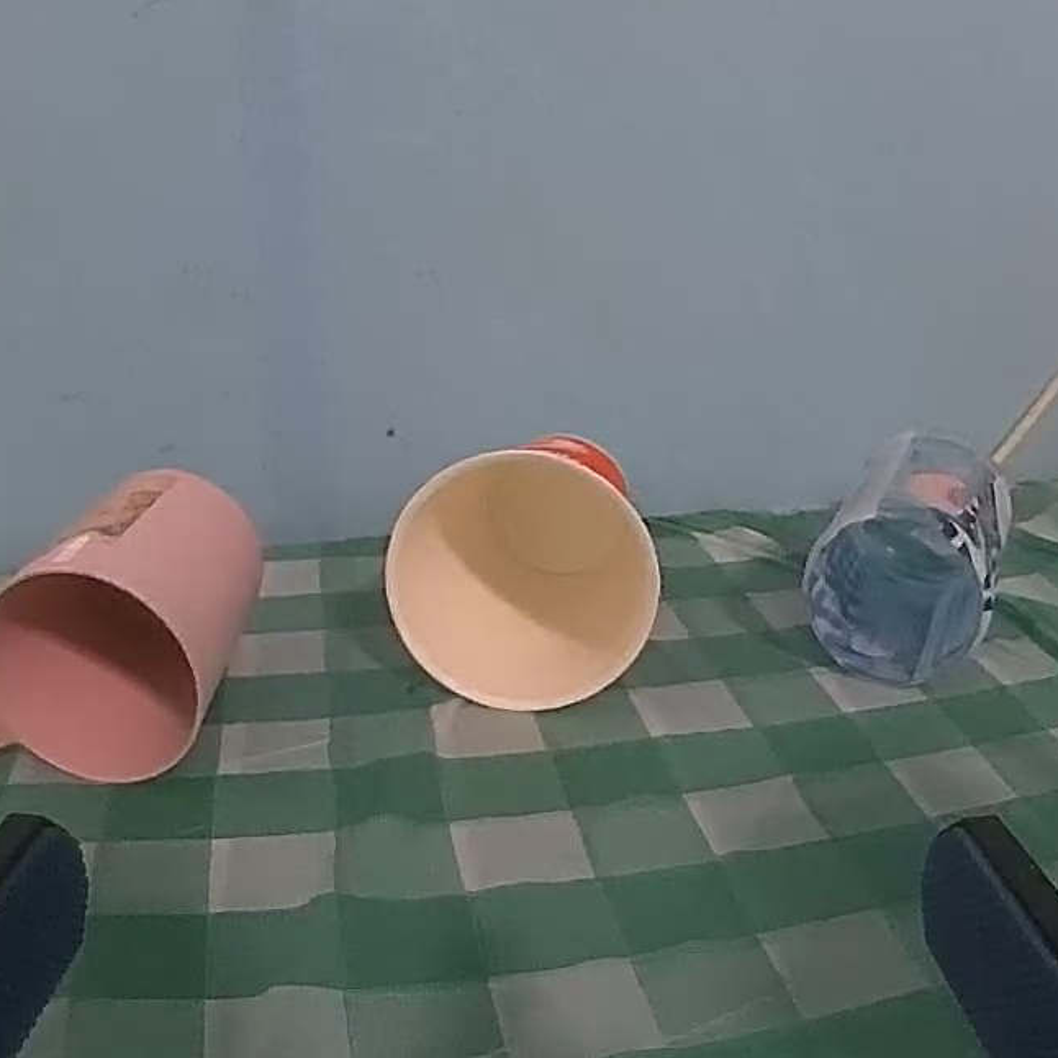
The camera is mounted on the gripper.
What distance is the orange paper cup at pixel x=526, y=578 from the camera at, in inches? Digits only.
14.9

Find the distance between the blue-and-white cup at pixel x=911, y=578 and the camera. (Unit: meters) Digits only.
0.329

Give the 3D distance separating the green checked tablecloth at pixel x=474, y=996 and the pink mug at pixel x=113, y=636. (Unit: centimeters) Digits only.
17.8

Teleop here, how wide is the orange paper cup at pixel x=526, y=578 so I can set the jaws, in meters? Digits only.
0.091

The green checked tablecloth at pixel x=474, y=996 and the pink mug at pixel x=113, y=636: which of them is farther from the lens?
pink mug

